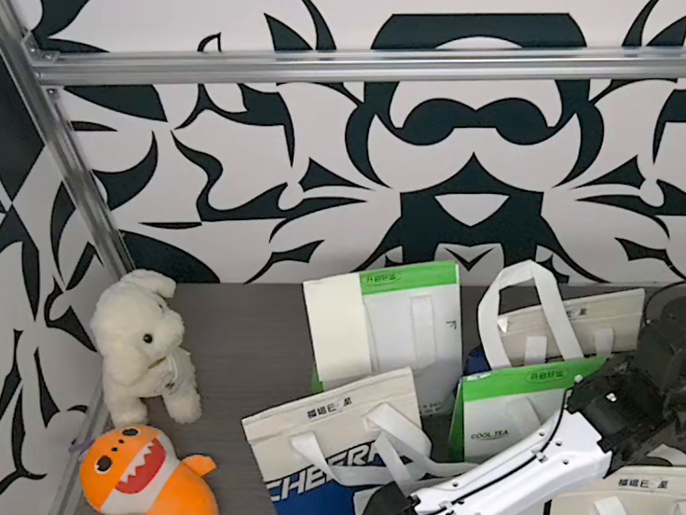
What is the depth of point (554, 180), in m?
1.141
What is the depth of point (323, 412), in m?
0.782
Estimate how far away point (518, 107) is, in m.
1.034
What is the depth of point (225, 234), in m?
1.202
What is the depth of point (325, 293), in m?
0.893
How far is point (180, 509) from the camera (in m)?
0.913
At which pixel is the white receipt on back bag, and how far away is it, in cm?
(336, 306), 90.1 cm
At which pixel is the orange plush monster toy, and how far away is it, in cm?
(128, 471), 90.4 cm
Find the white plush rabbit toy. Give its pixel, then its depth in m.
(136, 332), 0.925 m
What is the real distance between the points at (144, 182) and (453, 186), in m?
0.492
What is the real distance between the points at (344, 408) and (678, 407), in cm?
35.5
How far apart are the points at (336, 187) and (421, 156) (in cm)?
15.1
